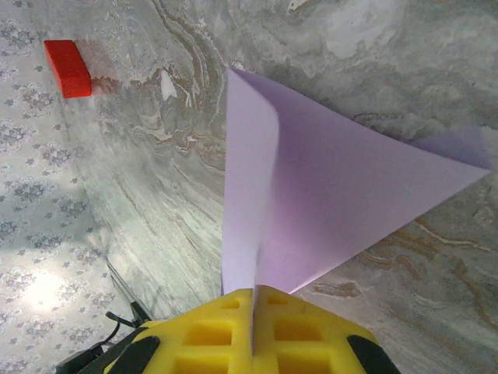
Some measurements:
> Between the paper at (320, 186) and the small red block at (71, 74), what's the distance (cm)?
32.8 centimeters
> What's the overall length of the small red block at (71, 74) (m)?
0.068 meters
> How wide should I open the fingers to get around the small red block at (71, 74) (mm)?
33 millimeters
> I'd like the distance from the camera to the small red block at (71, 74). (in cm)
32.4 centimeters
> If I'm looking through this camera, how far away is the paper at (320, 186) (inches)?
4.3 inches
